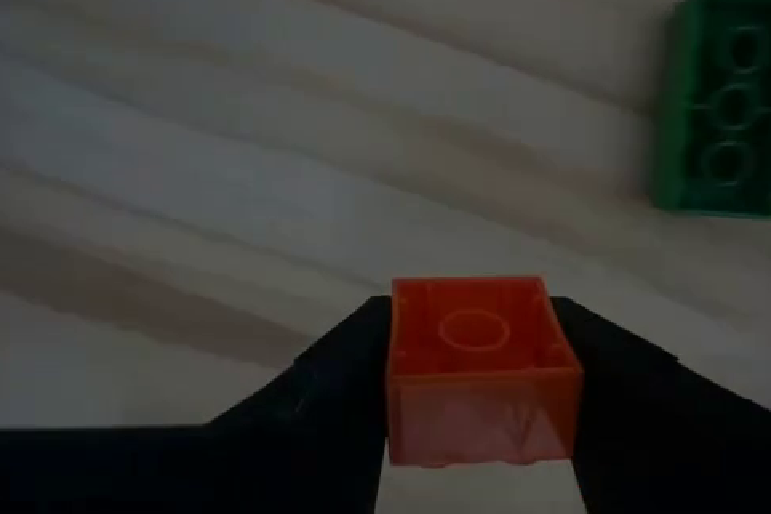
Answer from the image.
Input: To swap the small orange block at (469, 364) and the green block at (728, 100), which way should someone at the camera slide the green block at (728, 100), left or right?
Output: left
Input: Which way would a fan aimed from the small orange block at (469, 364) at the green block at (728, 100) push the air, right or left as seen by the camera?
Output: right
Input: If a grayscale depth render shows close things white and distant things black, which would be whiter, the small orange block at (469, 364) or the green block at (728, 100)?
Output: the small orange block
